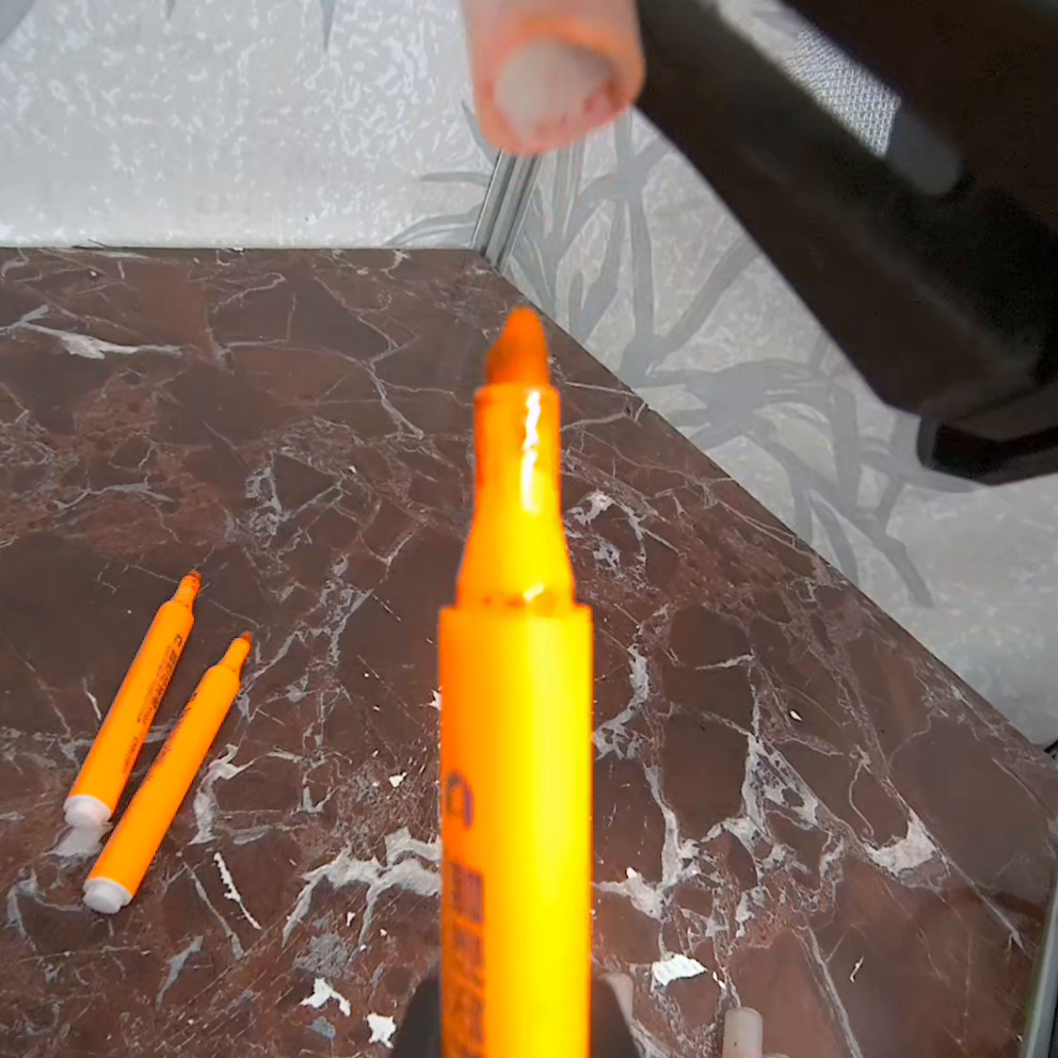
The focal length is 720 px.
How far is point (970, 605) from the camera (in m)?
0.64
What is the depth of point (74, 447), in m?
0.37
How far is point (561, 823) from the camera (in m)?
0.07
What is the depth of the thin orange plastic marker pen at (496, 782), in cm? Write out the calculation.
Real span ≈ 1.4 cm
Opposite edges: (442, 783), (590, 782)
Apparent span = √((590 - 442)² + (783 - 782)²) = 148 px
Distance from the camera = focal length × real span / apparent span = 720 × 1.4 / 148 = 6.8 cm
